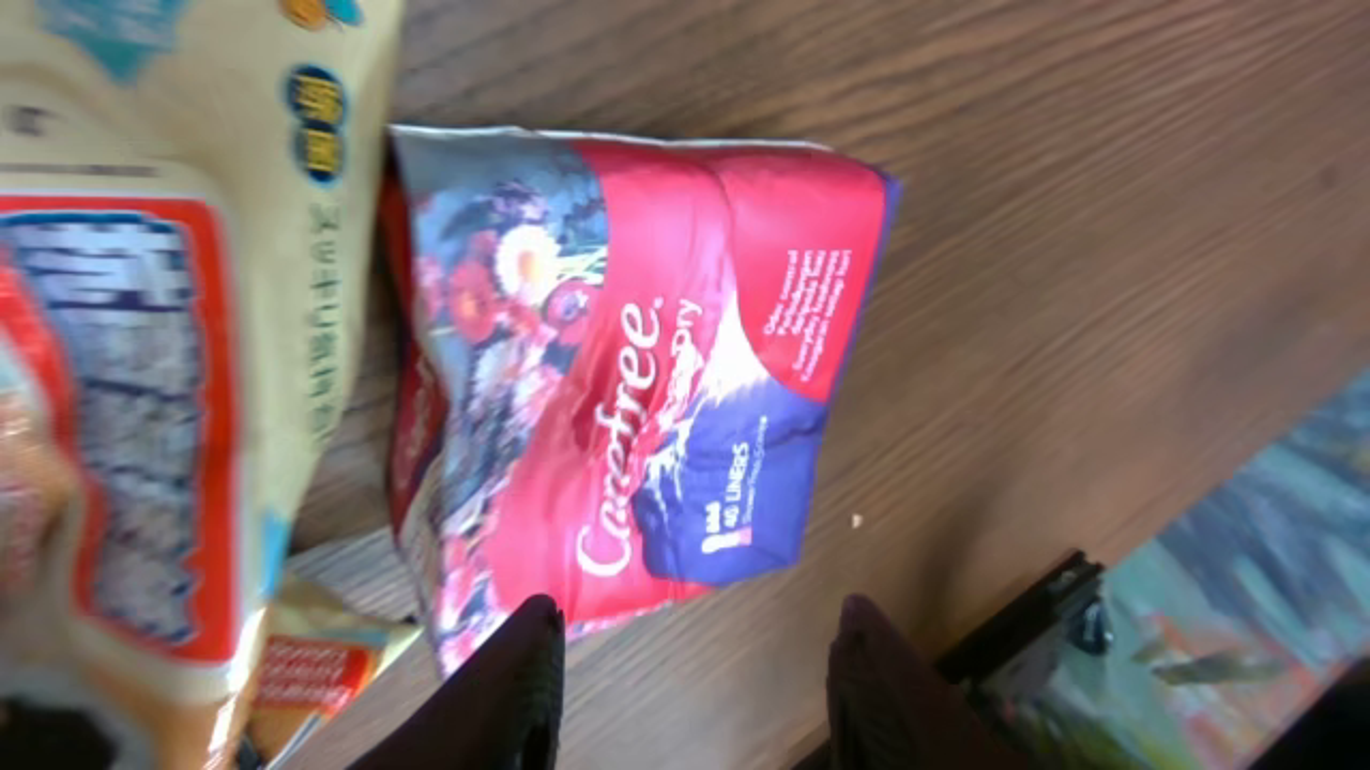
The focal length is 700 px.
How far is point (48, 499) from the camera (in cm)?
12.9
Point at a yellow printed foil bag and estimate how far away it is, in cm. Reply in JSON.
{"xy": [193, 108], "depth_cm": 11.1}
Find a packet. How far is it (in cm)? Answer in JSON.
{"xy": [634, 274], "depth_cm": 14.7}
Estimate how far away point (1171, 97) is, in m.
0.301
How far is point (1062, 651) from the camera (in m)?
0.459
